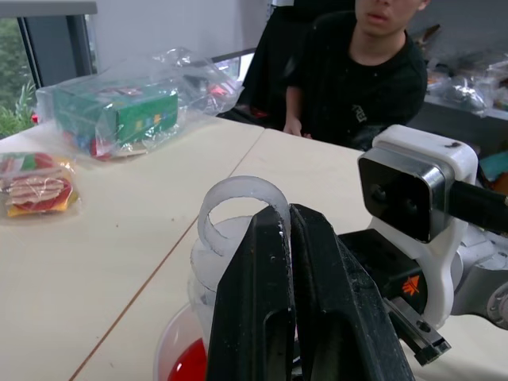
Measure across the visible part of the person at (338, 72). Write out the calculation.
True span ≈ 44.3 cm
Edges: (284, 71), (426, 76)
Span in pixels = √((426 - 284)² + (76 - 71)²) = 142 px
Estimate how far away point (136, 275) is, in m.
0.320
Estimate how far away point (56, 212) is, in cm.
37.9
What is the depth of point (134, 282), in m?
0.312
